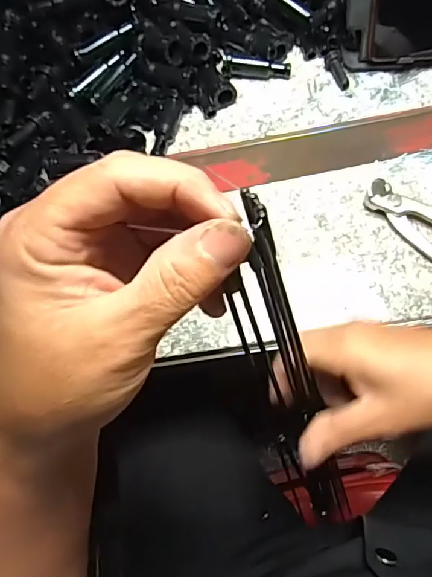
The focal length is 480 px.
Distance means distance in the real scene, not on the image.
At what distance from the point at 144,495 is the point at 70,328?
40.6 cm

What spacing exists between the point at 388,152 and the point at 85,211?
0.351 meters

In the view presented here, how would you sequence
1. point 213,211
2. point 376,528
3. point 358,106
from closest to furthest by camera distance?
point 213,211 < point 376,528 < point 358,106

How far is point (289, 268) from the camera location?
0.403m

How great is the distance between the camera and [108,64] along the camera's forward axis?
46.8 cm

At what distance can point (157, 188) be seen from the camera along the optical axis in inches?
6.16

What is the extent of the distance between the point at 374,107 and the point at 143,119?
22.1 cm

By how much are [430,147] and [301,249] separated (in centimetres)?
16.3

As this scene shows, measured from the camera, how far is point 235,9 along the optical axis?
18.91 inches

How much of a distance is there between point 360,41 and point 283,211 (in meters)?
0.192

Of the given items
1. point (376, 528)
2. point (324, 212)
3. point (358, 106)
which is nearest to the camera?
point (376, 528)

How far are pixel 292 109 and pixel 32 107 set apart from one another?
23.3cm

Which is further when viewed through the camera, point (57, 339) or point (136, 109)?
point (136, 109)

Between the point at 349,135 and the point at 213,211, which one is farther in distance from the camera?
the point at 349,135

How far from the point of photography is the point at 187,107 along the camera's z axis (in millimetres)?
476

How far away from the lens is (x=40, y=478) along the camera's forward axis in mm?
200

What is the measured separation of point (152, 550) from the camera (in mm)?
486

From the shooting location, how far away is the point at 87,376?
6.41 inches

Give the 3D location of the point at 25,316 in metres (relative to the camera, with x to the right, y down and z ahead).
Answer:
(-0.057, 0.008, 0.163)

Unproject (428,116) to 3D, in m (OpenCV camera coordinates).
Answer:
(0.197, -0.159, 0.415)

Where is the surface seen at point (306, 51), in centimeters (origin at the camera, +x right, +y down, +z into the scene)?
(9.6, -24.2, 48.3)

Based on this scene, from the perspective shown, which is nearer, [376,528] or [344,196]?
[376,528]

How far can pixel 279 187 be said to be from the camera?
0.432 metres
